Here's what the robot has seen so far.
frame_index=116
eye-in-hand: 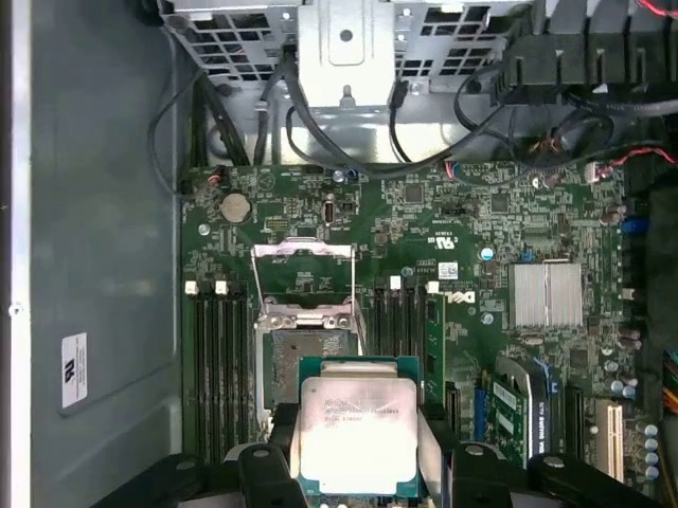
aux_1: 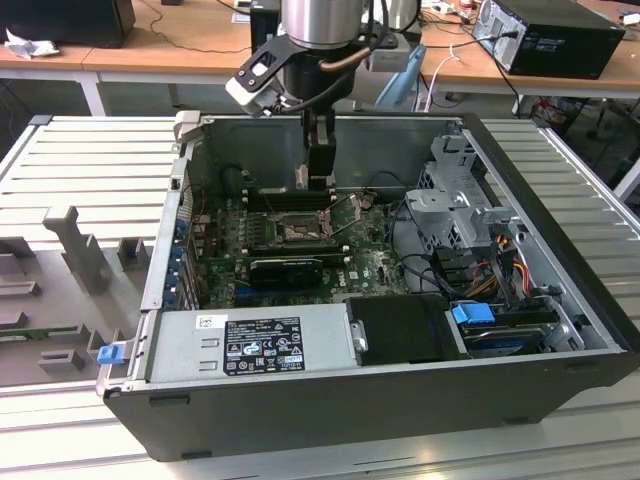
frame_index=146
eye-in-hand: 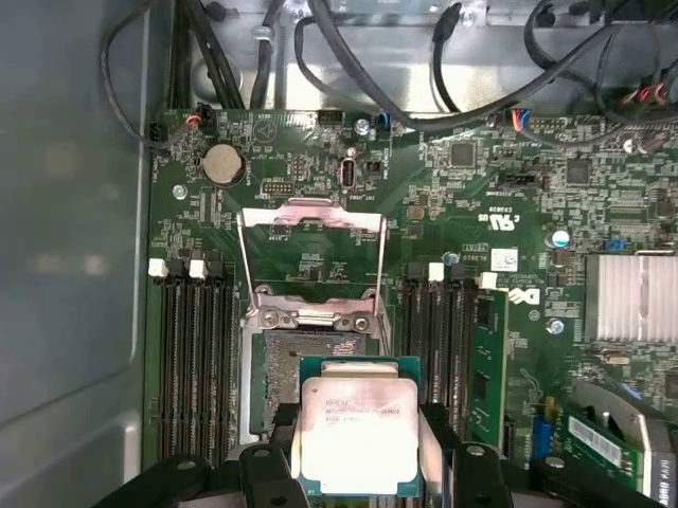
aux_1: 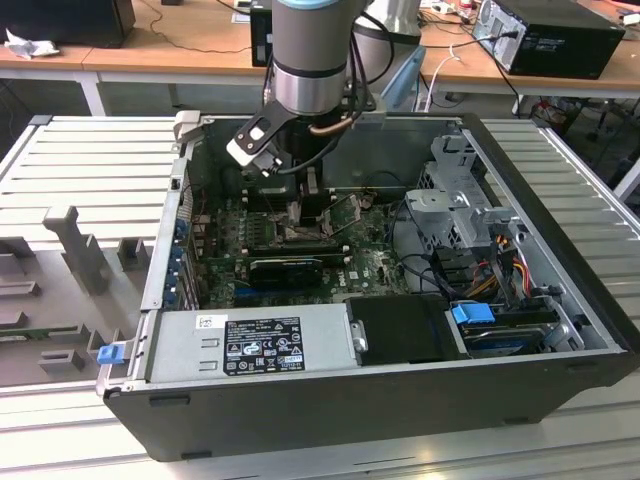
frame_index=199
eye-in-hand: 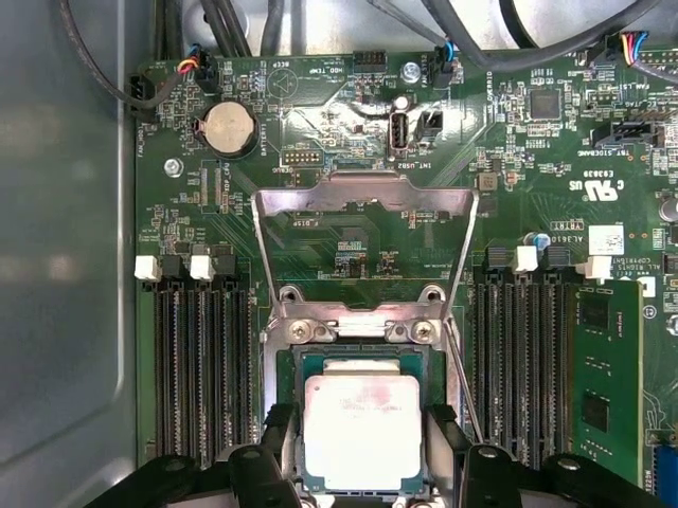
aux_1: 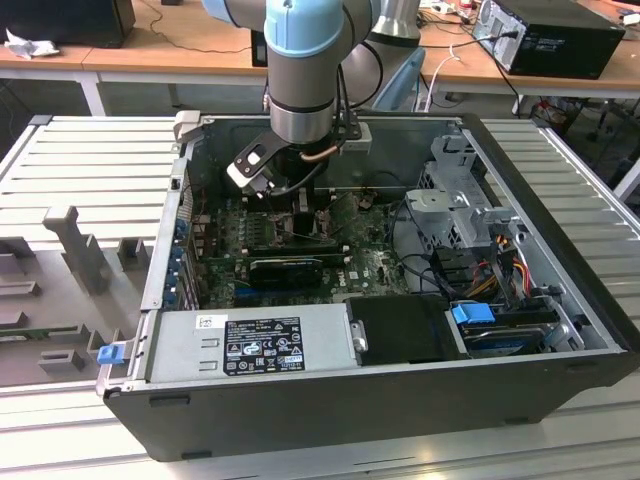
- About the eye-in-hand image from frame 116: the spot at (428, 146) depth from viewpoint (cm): 30
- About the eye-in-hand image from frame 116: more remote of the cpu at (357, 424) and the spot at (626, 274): spot at (626, 274)
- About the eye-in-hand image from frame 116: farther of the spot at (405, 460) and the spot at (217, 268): spot at (217, 268)
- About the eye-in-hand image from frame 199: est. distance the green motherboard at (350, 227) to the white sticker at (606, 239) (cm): 10
